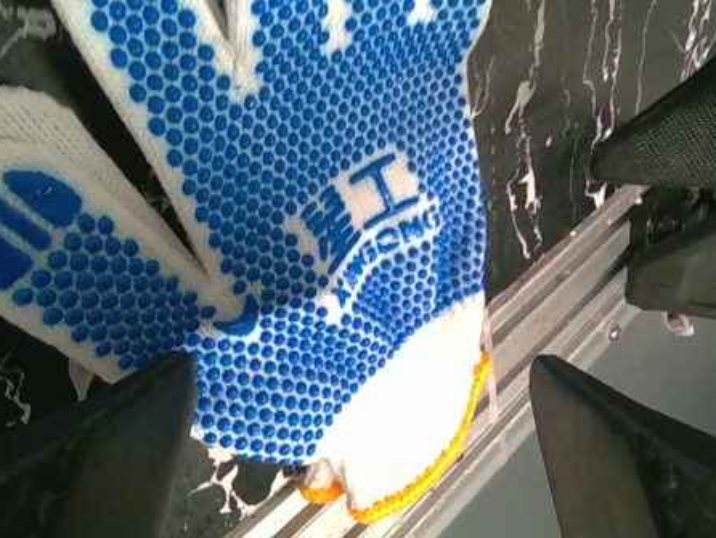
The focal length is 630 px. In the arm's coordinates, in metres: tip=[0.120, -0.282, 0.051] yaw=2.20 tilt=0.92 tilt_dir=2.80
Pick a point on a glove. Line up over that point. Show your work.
Glove: pixel (297, 118)
Spot straight below the gripper: (299, 336)
Error right in the image ≈ 0.008 m
Error up in the image ≈ 0.054 m
Image right, in the arm's axes = (cos(yaw), sin(yaw)) = (cos(2.20), sin(2.20)) = (-0.589, 0.808)
Image up, in the arm's axes = (-sin(yaw), cos(yaw)) = (-0.808, -0.589)
Move = error right * image right + error up * image up = 0.008 * (-0.589, 0.808) + 0.054 * (-0.808, -0.589) = (-0.048, -0.025) m
Target = tip + move = (0.120, -0.282) + (-0.048, -0.025) = (0.072, -0.307) m
Distance to move = sqrt((-0.048)^2 + (-0.025)^2) = 0.054 m
Already lined up (within 0.02 m)? 0.054 >= 0.02, so no
